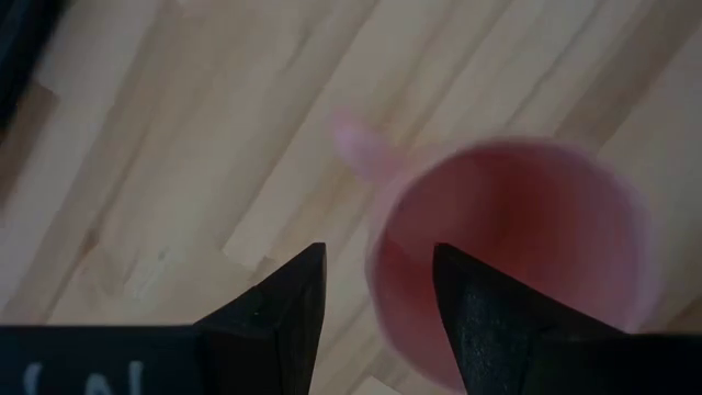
Compared with the jaws, the pink mug is off to the right.
In this image, the depth of the pink mug is roughly 194mm.
